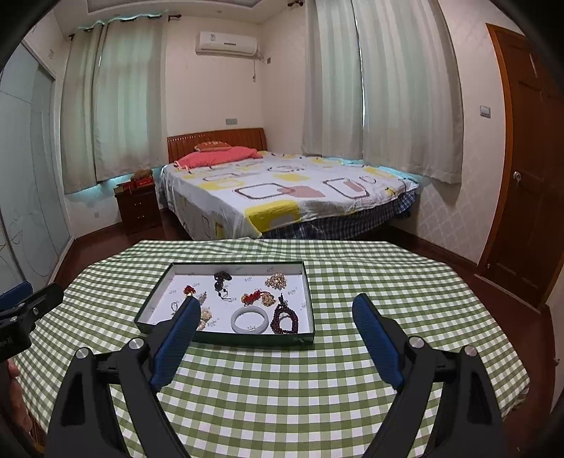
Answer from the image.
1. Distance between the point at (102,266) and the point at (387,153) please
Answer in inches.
About 75.4 in.
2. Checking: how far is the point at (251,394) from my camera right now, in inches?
I'd say 9.9 in.
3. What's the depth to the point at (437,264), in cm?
Somewhere near 50.5 cm.
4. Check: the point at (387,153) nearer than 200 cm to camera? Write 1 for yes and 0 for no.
1
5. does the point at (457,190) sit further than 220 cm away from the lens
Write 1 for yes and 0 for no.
0
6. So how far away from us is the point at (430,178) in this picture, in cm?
Depth: 129.2 cm.
